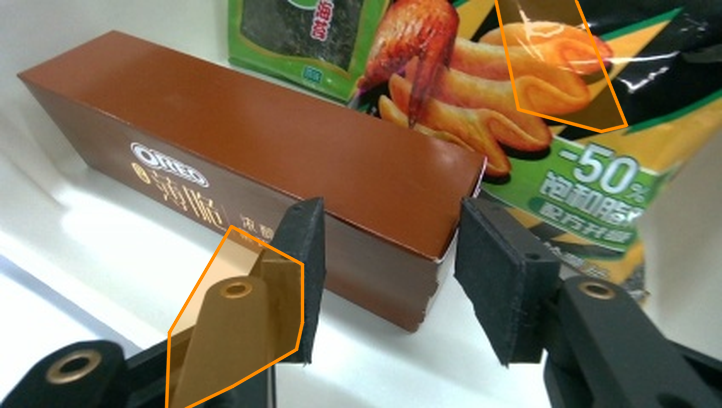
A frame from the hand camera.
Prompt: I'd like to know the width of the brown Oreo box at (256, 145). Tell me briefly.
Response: 0.067 metres or so.

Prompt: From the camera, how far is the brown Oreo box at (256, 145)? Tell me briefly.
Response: I'd say 0.130 metres.

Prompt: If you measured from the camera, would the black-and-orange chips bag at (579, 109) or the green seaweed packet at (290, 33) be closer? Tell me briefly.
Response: It looks like the black-and-orange chips bag is nearer.

